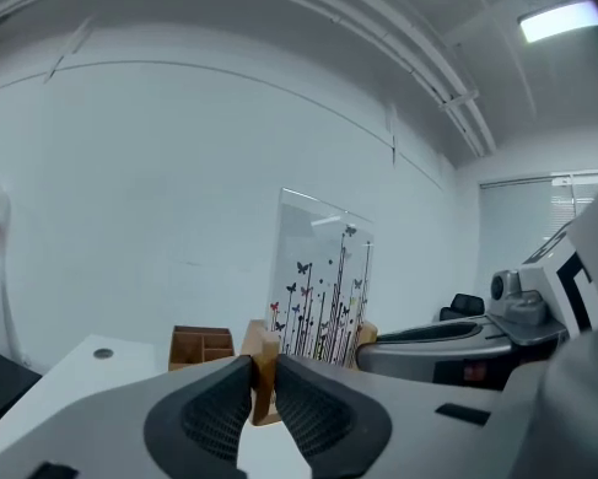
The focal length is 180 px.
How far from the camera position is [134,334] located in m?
0.575

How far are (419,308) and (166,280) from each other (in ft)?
6.467

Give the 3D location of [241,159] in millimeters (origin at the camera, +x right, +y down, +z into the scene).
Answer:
(-269, -403, 857)

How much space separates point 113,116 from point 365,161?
1.488 metres

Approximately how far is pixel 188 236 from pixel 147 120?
62.4 cm

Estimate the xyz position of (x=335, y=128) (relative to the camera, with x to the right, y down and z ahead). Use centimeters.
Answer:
(25.3, -71.2, 113.9)

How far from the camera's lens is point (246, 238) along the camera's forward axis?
0.854 meters

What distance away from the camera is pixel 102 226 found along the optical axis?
544mm

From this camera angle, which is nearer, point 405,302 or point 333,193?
point 333,193

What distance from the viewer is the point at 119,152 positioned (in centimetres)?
58.6

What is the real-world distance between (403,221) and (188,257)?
1484mm

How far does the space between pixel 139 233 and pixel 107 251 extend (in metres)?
0.176

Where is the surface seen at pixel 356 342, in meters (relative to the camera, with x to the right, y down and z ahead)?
(0.047, 0.077, 0.130)

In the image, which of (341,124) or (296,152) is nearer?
(296,152)

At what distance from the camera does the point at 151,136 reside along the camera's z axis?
0.658 meters

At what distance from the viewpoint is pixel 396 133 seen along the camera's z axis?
4.720ft

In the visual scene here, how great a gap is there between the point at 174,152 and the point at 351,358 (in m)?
0.978

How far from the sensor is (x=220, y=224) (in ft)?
2.628

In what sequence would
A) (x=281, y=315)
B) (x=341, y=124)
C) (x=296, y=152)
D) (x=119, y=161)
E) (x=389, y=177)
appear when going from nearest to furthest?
(x=281, y=315) → (x=119, y=161) → (x=296, y=152) → (x=341, y=124) → (x=389, y=177)

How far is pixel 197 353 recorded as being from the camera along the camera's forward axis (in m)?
0.460

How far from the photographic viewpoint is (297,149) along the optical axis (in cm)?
100.3

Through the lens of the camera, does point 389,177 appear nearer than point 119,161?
No

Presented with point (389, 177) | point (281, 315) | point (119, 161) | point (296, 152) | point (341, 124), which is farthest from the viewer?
point (389, 177)
